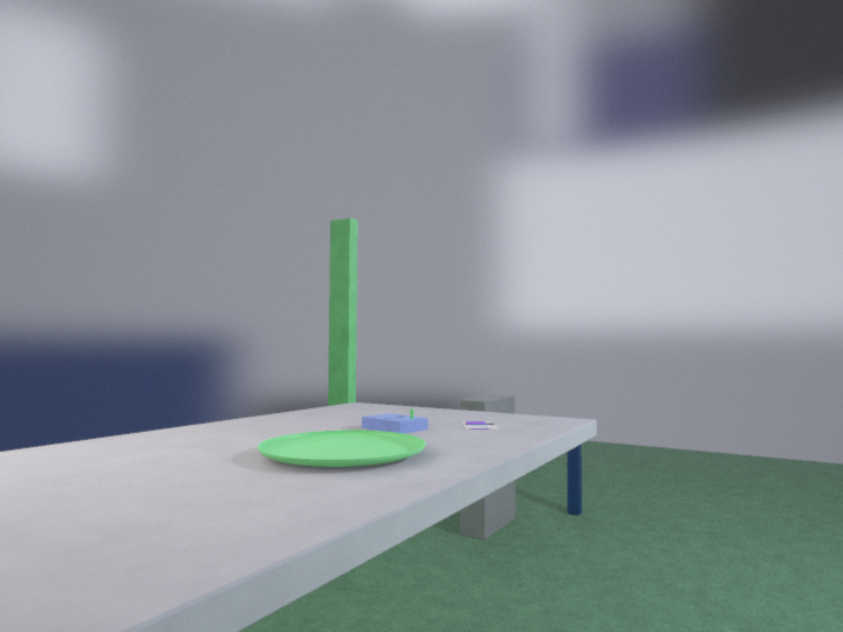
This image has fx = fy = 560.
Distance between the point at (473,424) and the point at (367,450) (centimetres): 29
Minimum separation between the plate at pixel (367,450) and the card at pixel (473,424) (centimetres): 17
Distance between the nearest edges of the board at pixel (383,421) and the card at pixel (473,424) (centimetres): 6
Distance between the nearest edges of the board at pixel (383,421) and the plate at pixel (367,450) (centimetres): 7
